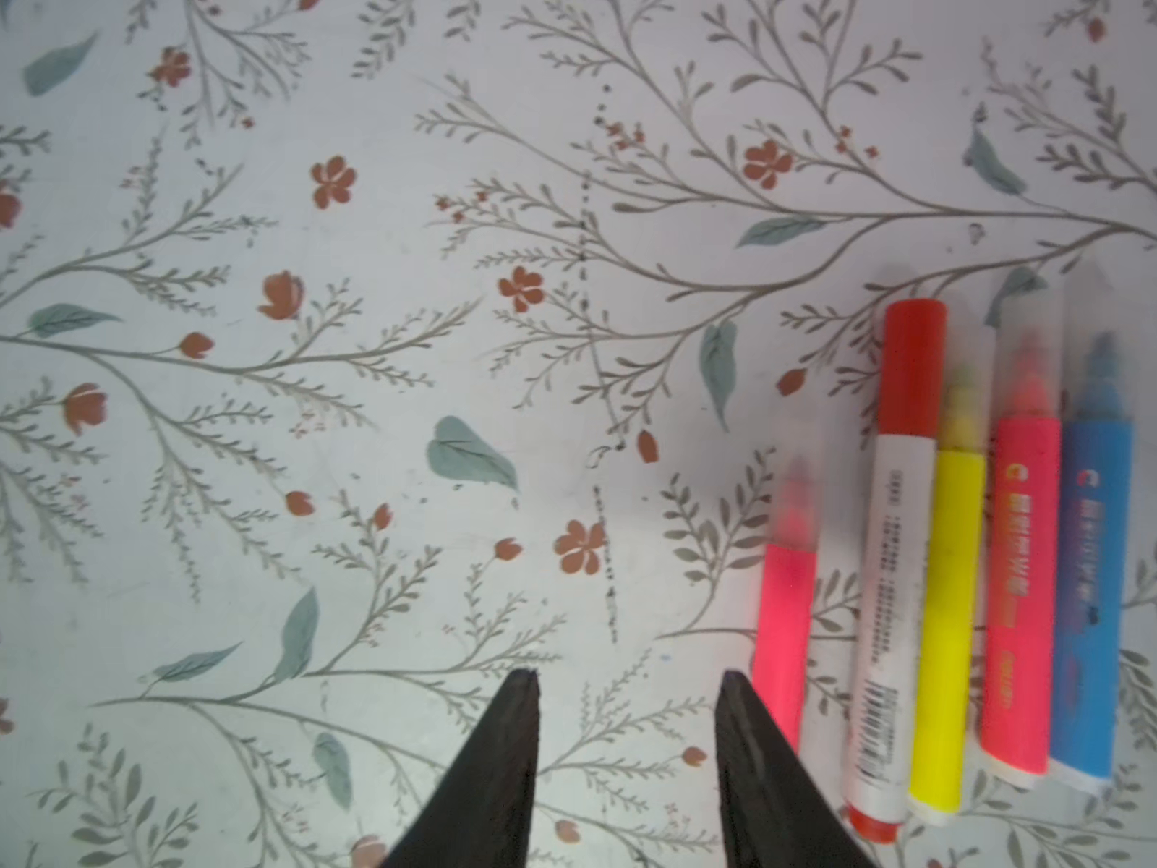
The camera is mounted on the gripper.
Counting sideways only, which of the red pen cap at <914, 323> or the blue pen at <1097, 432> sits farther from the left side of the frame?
The blue pen
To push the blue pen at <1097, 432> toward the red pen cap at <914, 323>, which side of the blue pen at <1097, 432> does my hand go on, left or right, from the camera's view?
Right
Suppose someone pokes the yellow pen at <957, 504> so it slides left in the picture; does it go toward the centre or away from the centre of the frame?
Toward the centre
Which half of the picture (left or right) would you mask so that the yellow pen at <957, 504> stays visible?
Left
